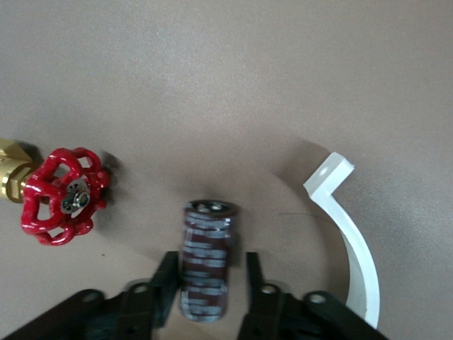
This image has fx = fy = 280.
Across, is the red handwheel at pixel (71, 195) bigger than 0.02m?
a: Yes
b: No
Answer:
a
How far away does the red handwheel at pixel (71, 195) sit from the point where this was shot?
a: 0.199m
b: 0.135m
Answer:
b
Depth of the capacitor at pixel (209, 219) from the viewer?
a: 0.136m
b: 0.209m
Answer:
a
